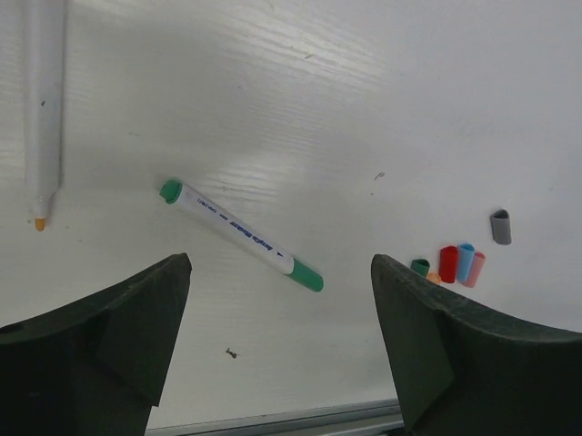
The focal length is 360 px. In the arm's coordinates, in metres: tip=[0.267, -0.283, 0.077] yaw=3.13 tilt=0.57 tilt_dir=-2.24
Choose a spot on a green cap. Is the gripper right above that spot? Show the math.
Green cap: at (302, 274)
Spot straight below the gripper: (242, 206)
Error right in the image ≈ 0.035 m
Error up in the image ≈ -0.052 m
Image right, in the arm's axes = (cos(yaw), sin(yaw)) = (cos(3.13), sin(3.13)) = (-1.000, 0.012)
Image up, in the arm's axes = (-sin(yaw), cos(yaw)) = (-0.012, -1.000)
Move = error right × image right + error up × image up = 0.035 × (-1.000, 0.012) + (-0.052) × (-0.012, -1.000) = (-0.034, 0.052) m
Target = tip + move = (0.267, -0.283) + (-0.034, 0.052) = (0.233, -0.231) m
Distance to move = √((-0.034)² + 0.052²) = 0.062 m
Lined up (within 0.02 m)? 0.062 ≥ 0.02, so no
